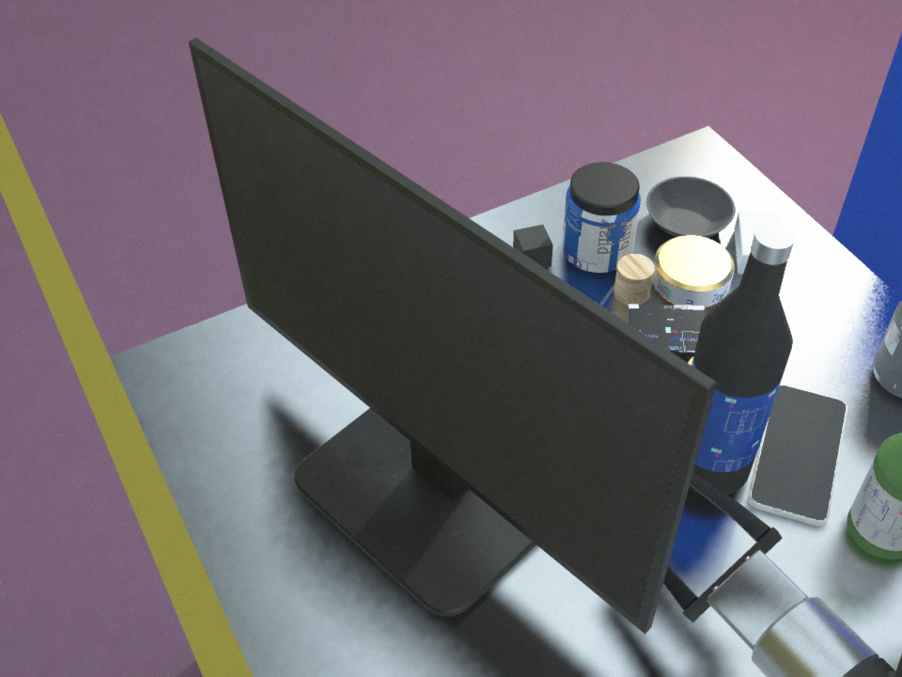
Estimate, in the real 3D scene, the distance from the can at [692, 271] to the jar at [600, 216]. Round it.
12 cm
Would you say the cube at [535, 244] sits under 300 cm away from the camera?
yes
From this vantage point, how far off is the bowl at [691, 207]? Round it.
129 cm
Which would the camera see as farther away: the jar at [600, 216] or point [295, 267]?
the jar at [600, 216]
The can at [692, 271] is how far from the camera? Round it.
118 cm
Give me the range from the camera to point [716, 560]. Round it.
99 cm
